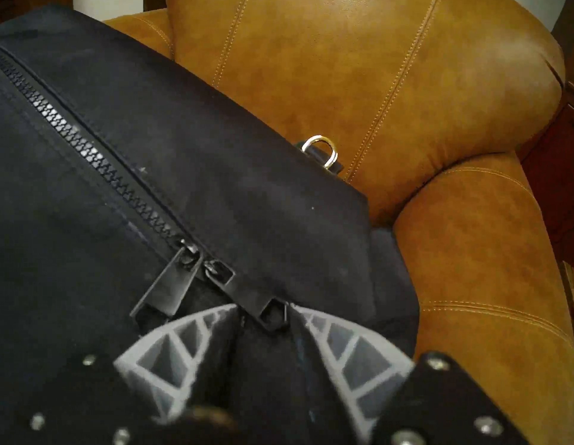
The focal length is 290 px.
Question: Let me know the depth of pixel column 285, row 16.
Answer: Around 43.6 cm.

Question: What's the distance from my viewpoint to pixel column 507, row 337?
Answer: Around 25.6 cm.

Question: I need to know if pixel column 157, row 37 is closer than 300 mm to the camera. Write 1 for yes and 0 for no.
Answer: 0

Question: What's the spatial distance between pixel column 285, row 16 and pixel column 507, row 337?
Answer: Around 51.9 cm.

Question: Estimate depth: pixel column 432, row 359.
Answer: Around 7.5 cm.

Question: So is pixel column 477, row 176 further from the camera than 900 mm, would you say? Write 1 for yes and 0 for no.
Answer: 0

